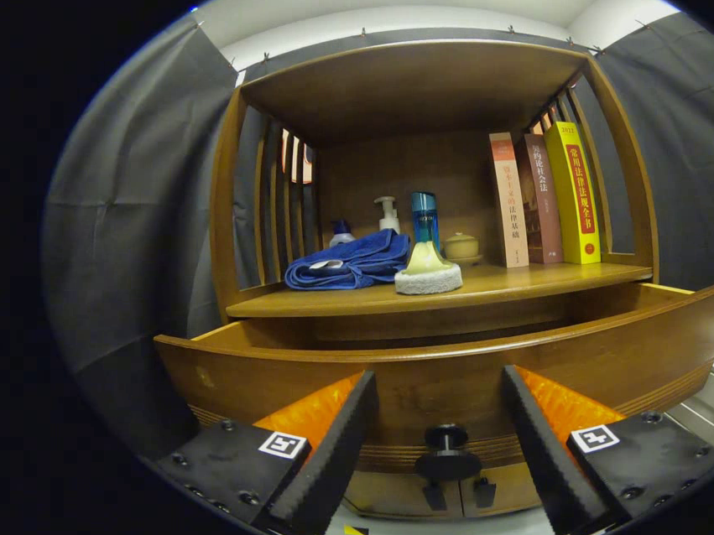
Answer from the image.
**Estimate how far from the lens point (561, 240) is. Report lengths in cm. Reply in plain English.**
In this image, the depth of point (561, 240) is roughly 41.3 centimeters.

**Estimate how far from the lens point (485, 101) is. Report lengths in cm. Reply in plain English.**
In this image, the depth of point (485, 101) is roughly 45.9 centimeters.

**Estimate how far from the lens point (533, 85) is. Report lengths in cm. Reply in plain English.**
In this image, the depth of point (533, 85) is roughly 34.8 centimeters.

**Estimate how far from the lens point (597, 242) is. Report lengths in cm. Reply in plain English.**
In this image, the depth of point (597, 242) is roughly 33.1 centimeters.

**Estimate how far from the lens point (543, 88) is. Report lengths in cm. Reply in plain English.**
In this image, the depth of point (543, 88) is roughly 34.9 centimeters.

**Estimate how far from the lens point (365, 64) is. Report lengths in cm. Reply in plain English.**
In this image, the depth of point (365, 64) is roughly 34.8 centimeters.

